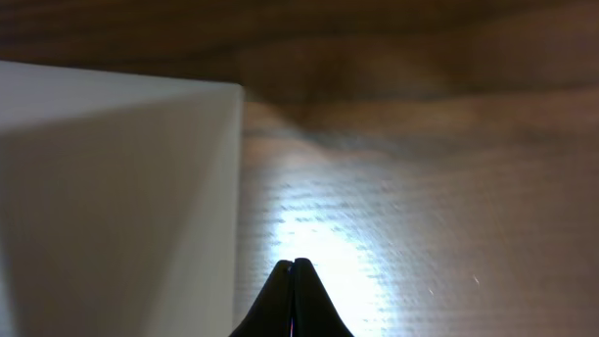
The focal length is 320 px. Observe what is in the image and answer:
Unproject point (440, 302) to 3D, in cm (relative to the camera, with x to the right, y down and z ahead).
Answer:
(6.6, 6.2, 14.9)

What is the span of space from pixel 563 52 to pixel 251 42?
0.115m

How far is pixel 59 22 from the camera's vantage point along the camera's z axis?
0.137 metres

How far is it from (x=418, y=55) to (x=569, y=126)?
0.205ft

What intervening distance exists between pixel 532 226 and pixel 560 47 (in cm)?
7.0

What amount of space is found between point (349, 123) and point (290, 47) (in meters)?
0.039

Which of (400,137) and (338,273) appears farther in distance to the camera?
(338,273)

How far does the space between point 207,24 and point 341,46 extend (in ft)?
0.181

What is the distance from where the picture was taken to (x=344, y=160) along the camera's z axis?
0.136m

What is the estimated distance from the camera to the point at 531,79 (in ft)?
0.387

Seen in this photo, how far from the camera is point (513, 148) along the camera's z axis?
12.6 centimetres

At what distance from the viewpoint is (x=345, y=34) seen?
4.81 inches

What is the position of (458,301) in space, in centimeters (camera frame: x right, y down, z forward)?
(7.3, 6.1, 14.8)

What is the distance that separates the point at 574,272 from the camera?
0.447ft

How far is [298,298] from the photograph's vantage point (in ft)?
0.224

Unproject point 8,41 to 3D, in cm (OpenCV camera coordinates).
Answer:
(-13.5, -5.9, 14.3)

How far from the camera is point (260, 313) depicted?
6.1 cm

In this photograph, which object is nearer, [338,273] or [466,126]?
[466,126]

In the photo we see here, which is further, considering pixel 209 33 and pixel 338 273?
pixel 338 273

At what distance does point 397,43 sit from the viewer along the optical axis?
0.121 m

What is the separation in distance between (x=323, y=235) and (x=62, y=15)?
0.152 m
